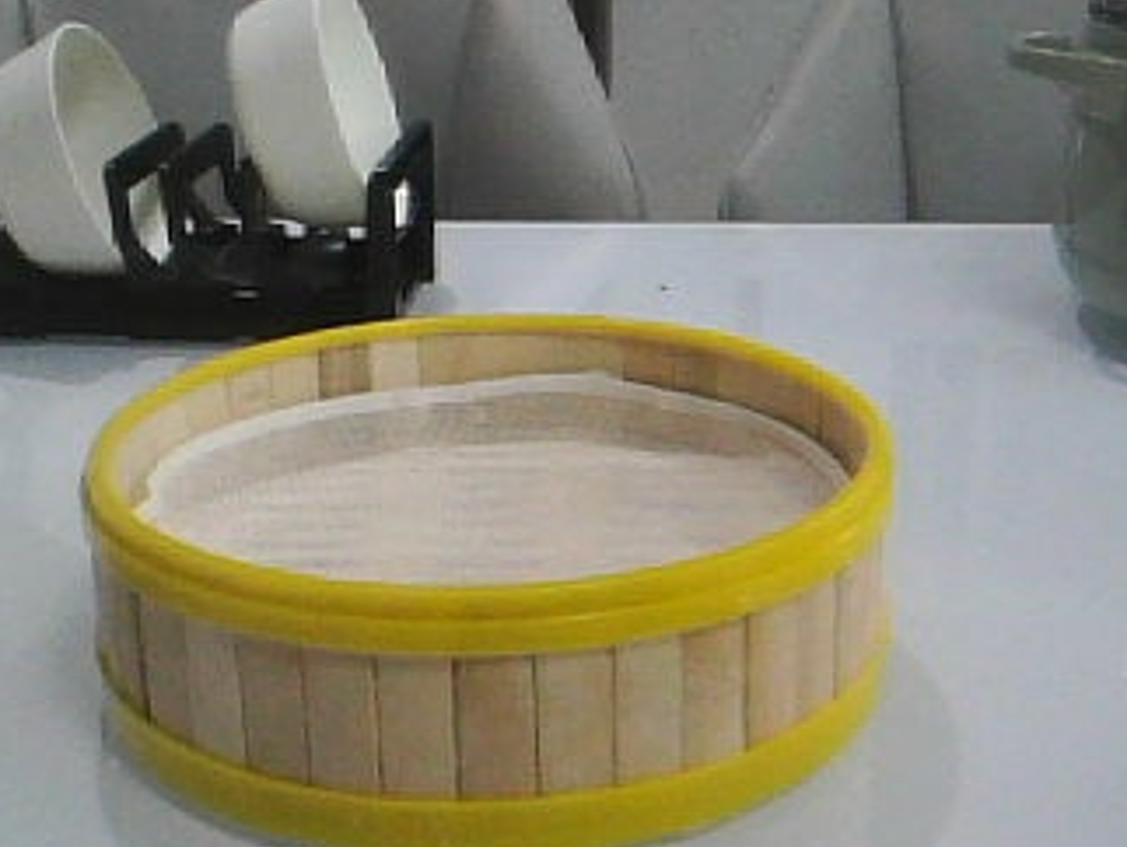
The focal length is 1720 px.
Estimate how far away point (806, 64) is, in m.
1.060
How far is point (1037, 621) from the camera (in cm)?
51.8
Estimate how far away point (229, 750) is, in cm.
40.8
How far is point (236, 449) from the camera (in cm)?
53.4
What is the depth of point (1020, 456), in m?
0.642
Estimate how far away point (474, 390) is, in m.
0.577
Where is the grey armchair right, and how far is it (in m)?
(908, 78), 1.080 m
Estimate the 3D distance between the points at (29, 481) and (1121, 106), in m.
0.455
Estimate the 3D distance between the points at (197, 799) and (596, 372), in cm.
21.7
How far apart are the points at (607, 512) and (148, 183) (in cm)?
41.7
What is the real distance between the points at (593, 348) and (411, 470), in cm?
7.4
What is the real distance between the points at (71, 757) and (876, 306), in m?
0.493
